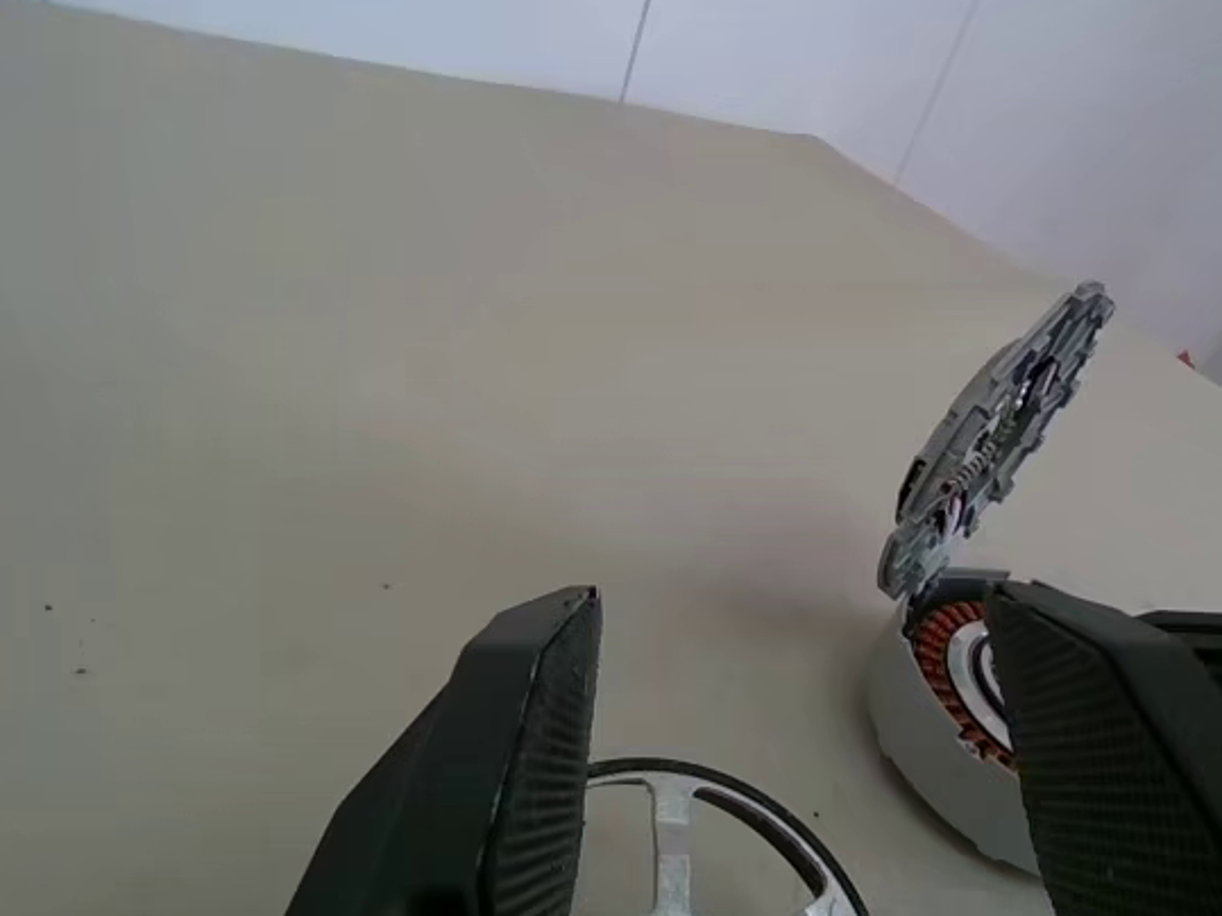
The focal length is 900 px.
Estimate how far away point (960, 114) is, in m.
0.911
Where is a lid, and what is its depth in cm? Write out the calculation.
Pixel: (996, 420)
Edge pixels: (884, 588), (1094, 281)
Size in the image = √((1094 − 884)² + (588 − 281)²) = 372 px
True size ≈ 8.7 cm
Depth = focal length × true size / size in the image = 900 × 8.7 / 372 = 21.0 cm
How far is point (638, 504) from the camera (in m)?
0.286
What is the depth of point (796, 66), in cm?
80.5
